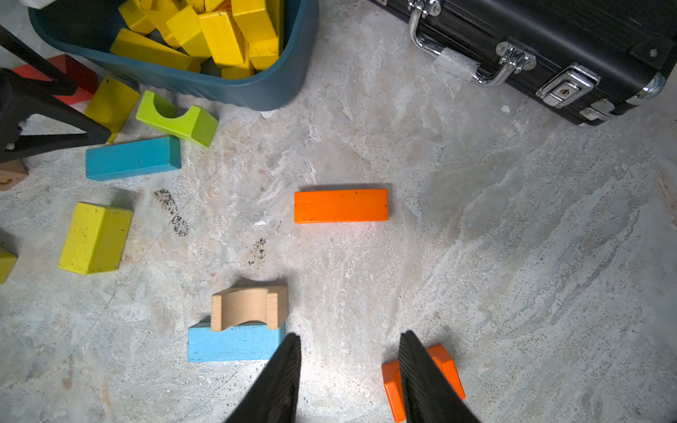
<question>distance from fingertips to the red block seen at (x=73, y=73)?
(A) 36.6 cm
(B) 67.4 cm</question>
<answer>A</answer>
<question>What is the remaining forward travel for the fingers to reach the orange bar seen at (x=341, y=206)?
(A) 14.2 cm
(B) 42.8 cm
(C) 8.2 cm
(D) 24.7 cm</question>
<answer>A</answer>
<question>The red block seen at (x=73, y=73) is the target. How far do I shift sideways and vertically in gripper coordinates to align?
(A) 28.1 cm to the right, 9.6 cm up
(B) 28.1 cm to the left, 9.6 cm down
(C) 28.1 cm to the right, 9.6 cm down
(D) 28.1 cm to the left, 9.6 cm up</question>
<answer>D</answer>
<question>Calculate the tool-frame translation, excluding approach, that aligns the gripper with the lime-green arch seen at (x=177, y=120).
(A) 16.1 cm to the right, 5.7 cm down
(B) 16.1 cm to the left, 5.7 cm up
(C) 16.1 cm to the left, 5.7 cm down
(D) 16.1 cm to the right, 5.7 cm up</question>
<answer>B</answer>
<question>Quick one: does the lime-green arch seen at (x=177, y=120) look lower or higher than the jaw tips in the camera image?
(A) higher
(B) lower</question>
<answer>A</answer>
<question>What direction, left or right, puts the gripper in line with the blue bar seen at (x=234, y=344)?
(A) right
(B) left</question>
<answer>B</answer>
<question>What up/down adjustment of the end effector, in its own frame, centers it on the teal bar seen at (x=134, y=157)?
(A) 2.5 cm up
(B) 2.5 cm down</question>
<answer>A</answer>
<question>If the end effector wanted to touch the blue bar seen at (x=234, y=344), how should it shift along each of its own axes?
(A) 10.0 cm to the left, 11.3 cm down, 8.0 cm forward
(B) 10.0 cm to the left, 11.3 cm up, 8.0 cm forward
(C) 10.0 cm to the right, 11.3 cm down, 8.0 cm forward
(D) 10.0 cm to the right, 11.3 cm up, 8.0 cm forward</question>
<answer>A</answer>
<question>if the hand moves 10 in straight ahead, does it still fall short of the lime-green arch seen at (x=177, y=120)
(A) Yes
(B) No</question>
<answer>B</answer>
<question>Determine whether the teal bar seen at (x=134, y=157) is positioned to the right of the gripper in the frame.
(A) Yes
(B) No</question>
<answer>B</answer>
